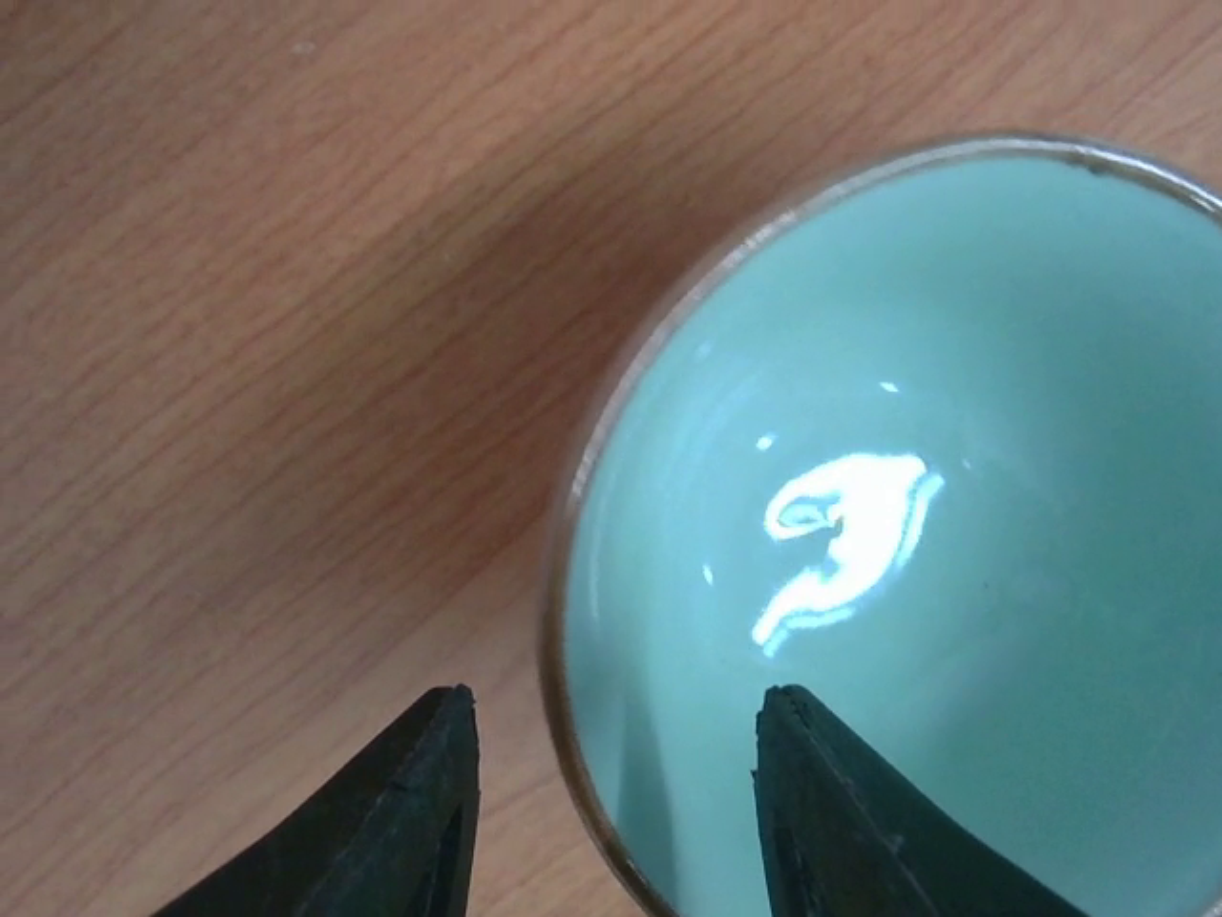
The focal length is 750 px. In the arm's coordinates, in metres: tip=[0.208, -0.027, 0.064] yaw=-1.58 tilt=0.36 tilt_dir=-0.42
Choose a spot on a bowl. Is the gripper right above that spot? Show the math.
Bowl: at (898, 467)
Spot straight below the gripper: (615, 734)
Gap right in the image: about 0.060 m
Gap up in the image: about 0.029 m
Image right, in the arm's axes = (cos(yaw), sin(yaw)) = (cos(-1.58), sin(-1.58)) = (-0.009, -1.000)
Image up, in the arm's axes = (-sin(yaw), cos(yaw)) = (1.000, -0.009)
Move = gap right * image right + gap up * image up = 0.060 * (-0.009, -1.000) + 0.029 * (1.000, -0.009) = (0.028, -0.060) m
Target = tip + move = (0.208, -0.027) + (0.028, -0.060) = (0.236, -0.087) m
Distance to move = sqrt(0.028^2 + (-0.060)^2) = 0.066 m
Lined up (within 0.02 m)? 0.066 >= 0.02, so no
